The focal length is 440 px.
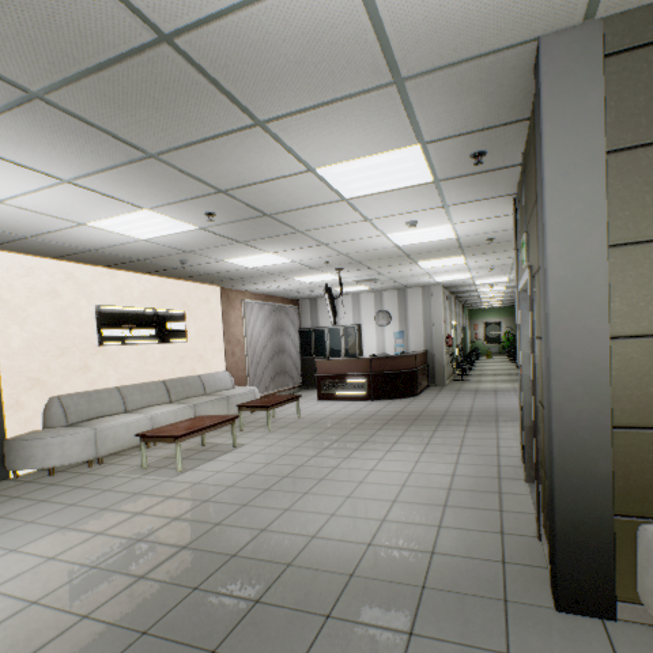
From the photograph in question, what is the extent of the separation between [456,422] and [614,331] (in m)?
6.16

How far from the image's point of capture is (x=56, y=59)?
2404 mm

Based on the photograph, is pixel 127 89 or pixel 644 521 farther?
pixel 127 89

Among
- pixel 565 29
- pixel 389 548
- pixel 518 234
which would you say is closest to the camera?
pixel 565 29

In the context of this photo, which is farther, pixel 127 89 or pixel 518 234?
pixel 518 234

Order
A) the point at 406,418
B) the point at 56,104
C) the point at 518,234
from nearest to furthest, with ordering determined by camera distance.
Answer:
the point at 56,104, the point at 518,234, the point at 406,418

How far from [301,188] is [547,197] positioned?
8.70ft

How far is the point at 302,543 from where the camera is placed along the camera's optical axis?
11.5 feet

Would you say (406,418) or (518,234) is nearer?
(518,234)

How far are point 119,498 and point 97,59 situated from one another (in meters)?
4.36

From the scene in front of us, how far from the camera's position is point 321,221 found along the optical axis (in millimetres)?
5969

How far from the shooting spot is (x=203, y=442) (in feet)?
24.1

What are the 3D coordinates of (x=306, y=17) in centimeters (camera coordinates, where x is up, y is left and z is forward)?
(151, 11, 231)

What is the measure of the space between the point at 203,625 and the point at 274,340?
452 inches

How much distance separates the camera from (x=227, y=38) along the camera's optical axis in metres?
2.40

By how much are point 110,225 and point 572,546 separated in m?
5.60

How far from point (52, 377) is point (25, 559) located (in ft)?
13.1

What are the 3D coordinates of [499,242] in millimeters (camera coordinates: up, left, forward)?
(1474, -3139, 8383)

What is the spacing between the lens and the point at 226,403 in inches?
380

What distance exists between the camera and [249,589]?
9.29ft

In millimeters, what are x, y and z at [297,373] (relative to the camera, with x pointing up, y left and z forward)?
(-1722, 1074, 15257)

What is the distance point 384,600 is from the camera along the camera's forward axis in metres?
2.67

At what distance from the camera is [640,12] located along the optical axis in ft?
8.30
